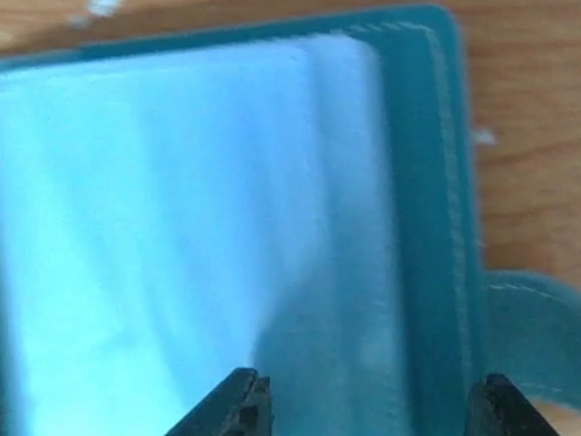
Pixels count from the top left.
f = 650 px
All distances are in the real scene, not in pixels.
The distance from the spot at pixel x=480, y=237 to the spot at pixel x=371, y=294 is 2 cm.
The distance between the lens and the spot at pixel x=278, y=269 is 10 cm.
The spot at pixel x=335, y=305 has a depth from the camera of 10 cm.
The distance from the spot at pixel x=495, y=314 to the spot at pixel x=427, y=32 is 4 cm.
